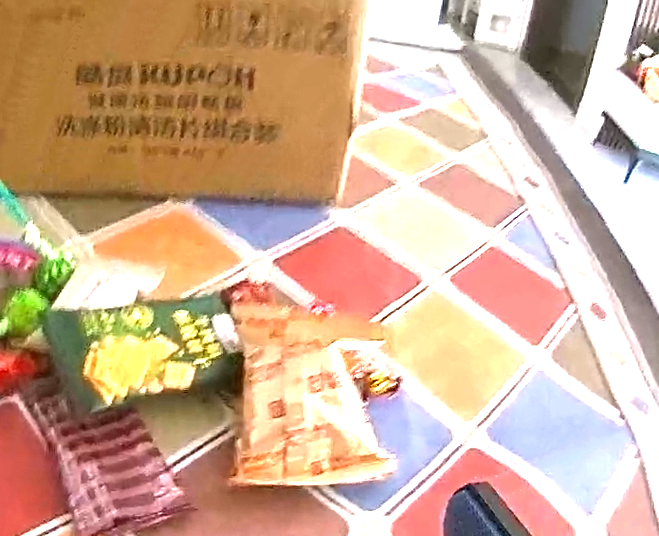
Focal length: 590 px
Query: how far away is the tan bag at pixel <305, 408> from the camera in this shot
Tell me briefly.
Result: It's roughly 0.221 m from the lens.
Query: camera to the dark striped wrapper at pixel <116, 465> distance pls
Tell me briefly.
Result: Maybe 0.206 m.
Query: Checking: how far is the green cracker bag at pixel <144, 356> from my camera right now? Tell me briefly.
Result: It's about 0.230 m away.
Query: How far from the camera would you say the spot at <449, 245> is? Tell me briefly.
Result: It's roughly 0.377 m from the lens.
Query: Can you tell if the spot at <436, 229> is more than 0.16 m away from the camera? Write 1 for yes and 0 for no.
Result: 1
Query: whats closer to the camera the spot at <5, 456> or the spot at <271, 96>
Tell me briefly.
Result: The spot at <5, 456> sits closer.
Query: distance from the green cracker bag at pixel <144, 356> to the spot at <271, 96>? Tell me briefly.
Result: My estimate is 0.171 m.
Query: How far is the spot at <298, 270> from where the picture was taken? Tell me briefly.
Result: Depth: 0.332 m.
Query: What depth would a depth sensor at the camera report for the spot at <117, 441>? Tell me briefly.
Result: I'd estimate 0.214 m.
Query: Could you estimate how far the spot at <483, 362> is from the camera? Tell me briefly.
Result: Somewhere near 0.299 m.
